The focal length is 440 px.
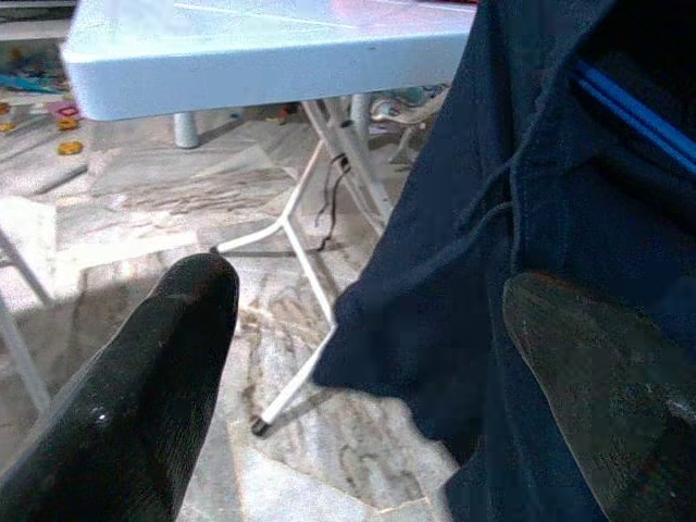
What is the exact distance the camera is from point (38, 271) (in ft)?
3.675

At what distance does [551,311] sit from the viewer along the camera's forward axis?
8.3 cm

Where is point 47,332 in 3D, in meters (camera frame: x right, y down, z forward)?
(-0.687, 0.162, 0.981)

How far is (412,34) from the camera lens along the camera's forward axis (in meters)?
0.365

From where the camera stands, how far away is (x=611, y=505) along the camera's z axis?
0.068 m

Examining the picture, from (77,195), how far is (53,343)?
0.611m

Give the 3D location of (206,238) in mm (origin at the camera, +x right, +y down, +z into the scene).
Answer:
(-418, -61, 1253)

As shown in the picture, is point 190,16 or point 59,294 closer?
point 190,16

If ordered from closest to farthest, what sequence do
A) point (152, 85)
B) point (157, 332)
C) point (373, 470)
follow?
point (157, 332)
point (152, 85)
point (373, 470)

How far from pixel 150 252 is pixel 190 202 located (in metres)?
0.250

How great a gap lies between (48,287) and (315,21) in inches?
41.23

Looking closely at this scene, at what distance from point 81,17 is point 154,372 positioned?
15.22 inches

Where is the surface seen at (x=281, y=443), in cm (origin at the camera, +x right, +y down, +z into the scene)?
(-13.5, 34.7, 82.8)

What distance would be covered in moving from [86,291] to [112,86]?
3.089ft

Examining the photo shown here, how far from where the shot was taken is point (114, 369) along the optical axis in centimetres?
5.9

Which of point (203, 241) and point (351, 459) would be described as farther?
point (203, 241)

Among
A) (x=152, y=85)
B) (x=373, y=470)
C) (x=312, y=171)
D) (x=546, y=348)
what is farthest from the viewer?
(x=312, y=171)

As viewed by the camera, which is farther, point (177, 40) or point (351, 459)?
point (351, 459)

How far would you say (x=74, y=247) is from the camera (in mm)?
1197

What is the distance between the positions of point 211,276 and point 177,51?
0.923ft

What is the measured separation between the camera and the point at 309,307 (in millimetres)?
1082

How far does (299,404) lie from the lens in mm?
890

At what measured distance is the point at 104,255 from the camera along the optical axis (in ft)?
3.873
